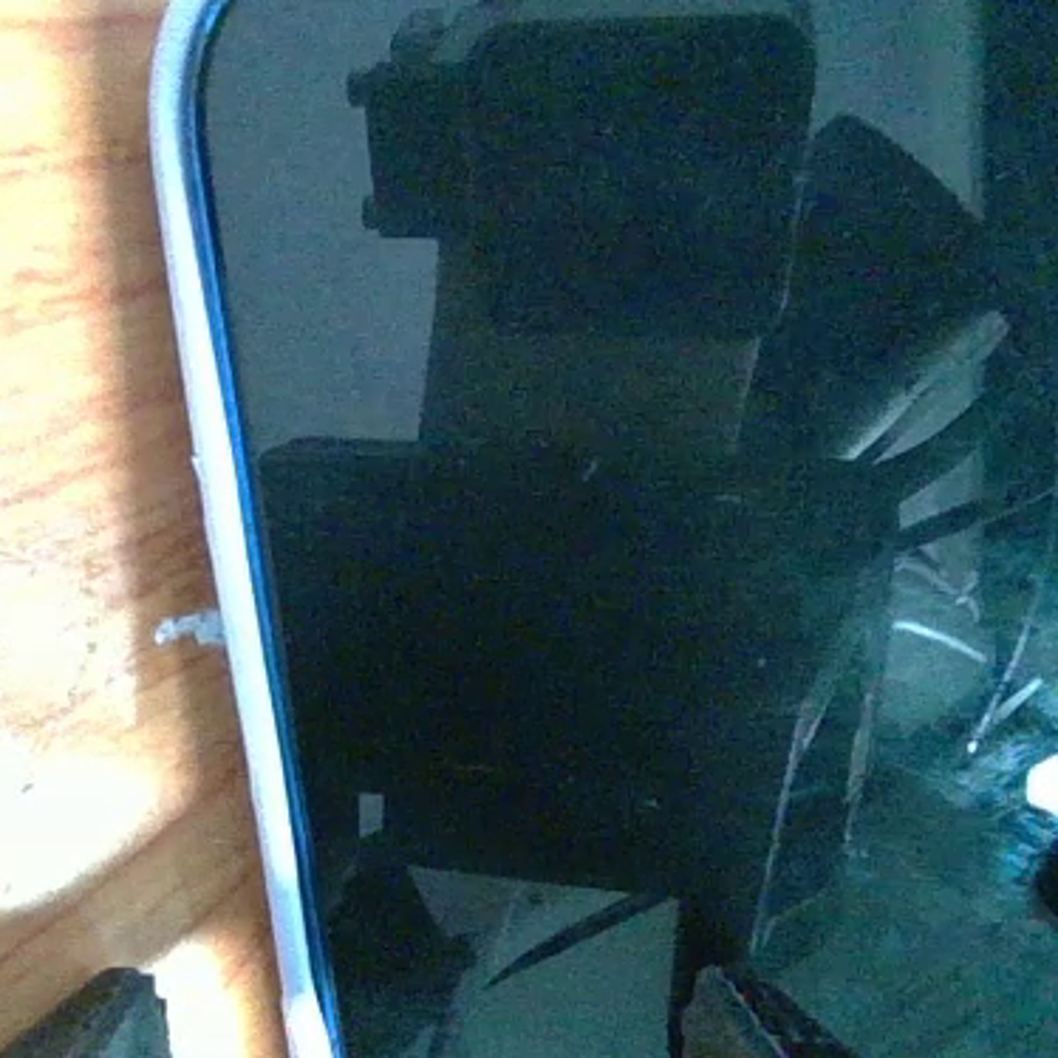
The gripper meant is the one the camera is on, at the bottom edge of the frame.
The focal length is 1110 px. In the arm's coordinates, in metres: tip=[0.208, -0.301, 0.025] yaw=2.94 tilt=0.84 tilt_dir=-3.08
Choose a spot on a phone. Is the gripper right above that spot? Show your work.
Phone: at (722, 445)
Spot straight below the gripper: (352, 996)
Error right in the image ≈ 0.017 m
Error up in the image ≈ 0.050 m
Image right, in the arm's axes = (cos(yaw), sin(yaw)) = (cos(2.94), sin(2.94)) = (-0.980, 0.200)
Image up, in the arm's axes = (-sin(yaw), cos(yaw)) = (-0.200, -0.980)
Move = error right × image right + error up × image up = 0.017 × (-0.980, 0.200) + 0.050 × (-0.200, -0.980) = (-0.027, -0.046) m
Goal = tip + move = (0.208, -0.301) + (-0.027, -0.046) = (0.181, -0.347) m
Length of the move = √((-0.027)² + (-0.046)²) = 0.053 m
Lined up (within 0.02 m)? 0.053 ≥ 0.02, so no
